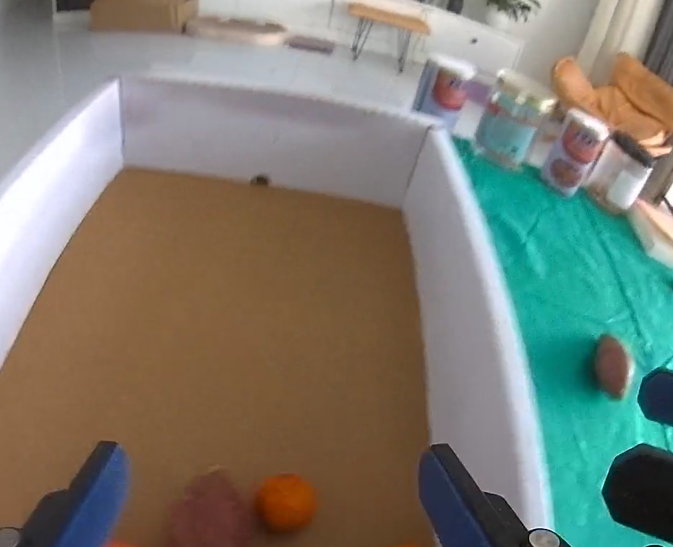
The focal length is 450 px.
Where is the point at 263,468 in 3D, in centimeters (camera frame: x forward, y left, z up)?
(23.8, 4.0, -11.2)

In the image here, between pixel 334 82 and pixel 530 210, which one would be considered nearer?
pixel 530 210

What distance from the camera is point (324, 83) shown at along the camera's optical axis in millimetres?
2073

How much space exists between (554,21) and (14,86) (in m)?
3.205

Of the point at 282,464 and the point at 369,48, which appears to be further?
the point at 369,48

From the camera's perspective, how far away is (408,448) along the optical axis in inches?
10.59

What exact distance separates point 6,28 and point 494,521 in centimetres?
401.3

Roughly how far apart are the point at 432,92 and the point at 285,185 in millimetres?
248

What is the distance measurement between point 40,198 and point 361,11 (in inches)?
99.54

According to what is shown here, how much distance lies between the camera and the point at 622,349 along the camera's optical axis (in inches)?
13.52

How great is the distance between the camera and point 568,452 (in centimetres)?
29.7

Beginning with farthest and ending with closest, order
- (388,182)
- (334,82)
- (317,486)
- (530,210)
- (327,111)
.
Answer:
(334,82)
(530,210)
(388,182)
(327,111)
(317,486)

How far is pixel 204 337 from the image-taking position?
29.1cm

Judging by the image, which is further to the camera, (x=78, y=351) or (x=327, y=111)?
(x=327, y=111)

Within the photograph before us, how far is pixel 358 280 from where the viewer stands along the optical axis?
36.5 centimetres

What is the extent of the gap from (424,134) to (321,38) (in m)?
2.582

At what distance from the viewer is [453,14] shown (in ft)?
7.859

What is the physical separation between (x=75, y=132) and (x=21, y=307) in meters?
0.143

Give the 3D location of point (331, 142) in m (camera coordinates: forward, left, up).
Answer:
(0.404, 0.002, 0.121)

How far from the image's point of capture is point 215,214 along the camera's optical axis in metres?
0.384

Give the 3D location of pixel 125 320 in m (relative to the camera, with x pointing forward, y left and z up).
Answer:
(0.285, 0.146, -0.030)

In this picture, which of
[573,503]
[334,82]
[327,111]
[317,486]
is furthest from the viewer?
[334,82]

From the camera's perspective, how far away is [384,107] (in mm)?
389
